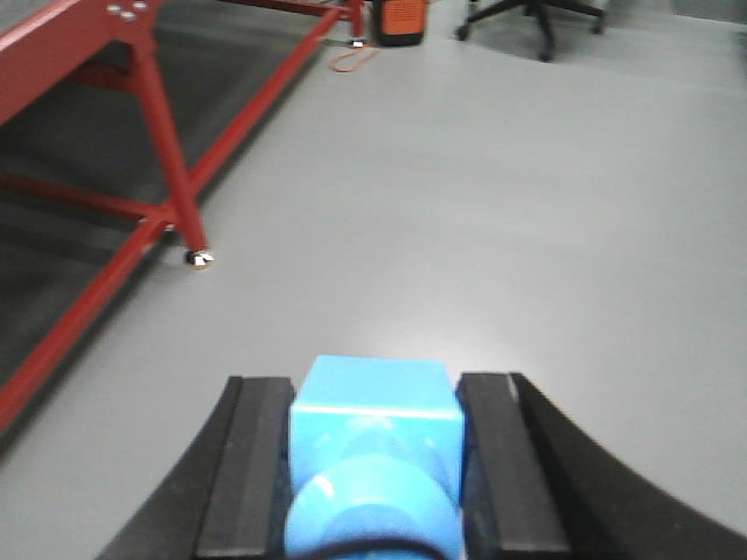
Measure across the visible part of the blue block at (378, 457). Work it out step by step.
True span ≈ 3.2 cm
Endpoints: (290, 455), (461, 459)
Span in the image = √((461 − 290)² + (459 − 455)²) = 171 px
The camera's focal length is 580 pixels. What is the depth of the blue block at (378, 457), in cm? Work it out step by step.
Distance = focal length × true span ÷ span in the image = 580 × 3.2 ÷ 171 = 10.9 cm
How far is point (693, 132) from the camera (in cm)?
210.4
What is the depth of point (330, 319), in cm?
150.7
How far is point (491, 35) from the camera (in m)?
2.619
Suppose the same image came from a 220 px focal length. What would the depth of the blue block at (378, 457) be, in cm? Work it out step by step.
Distance = focal length × true span ÷ span in the image = 220 × 3.2 ÷ 171 = 4.1 cm
